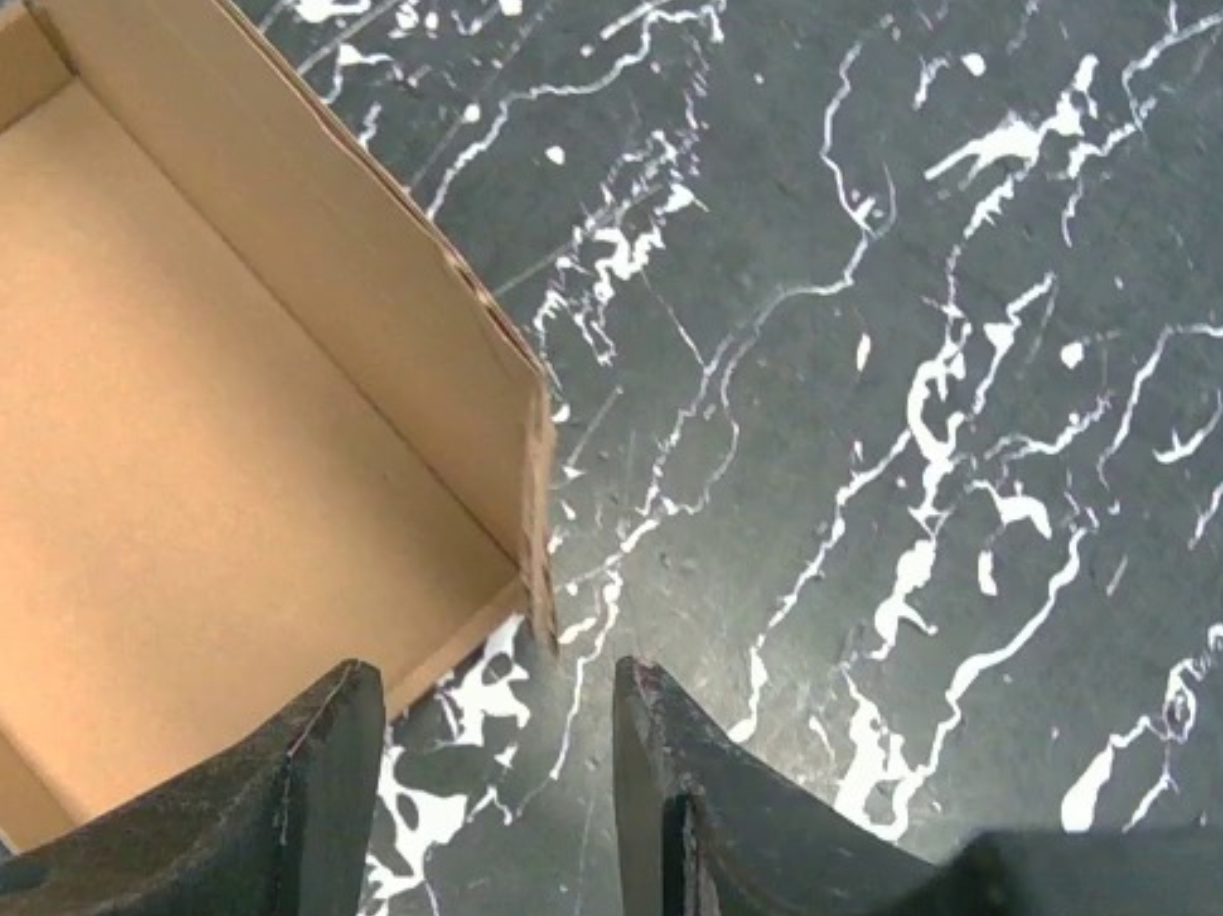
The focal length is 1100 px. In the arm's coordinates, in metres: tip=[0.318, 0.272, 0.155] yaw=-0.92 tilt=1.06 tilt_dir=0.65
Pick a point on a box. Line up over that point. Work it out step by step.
Box: at (86, 367)
Spot straight below the gripper: (511, 722)
Gap right in the image ≈ -0.114 m
Gap up in the image ≈ 0.096 m
Image right, in the arm's axes = (cos(yaw), sin(yaw)) = (cos(-0.92), sin(-0.92)) = (0.606, -0.796)
Image up, in the arm's axes = (-sin(yaw), cos(yaw)) = (0.796, 0.606)
Move = gap right · image right + gap up · image up = -0.114 · (0.606, -0.796) + 0.096 · (0.796, 0.606) = (0.007, 0.149) m
New position = tip + move = (0.318, 0.272) + (0.007, 0.149) = (0.325, 0.421) m
Distance to move = √(0.007² + 0.149²) = 0.149 m
Lined up to begin with (within 0.02 m)? 0.149 ≥ 0.02, so no
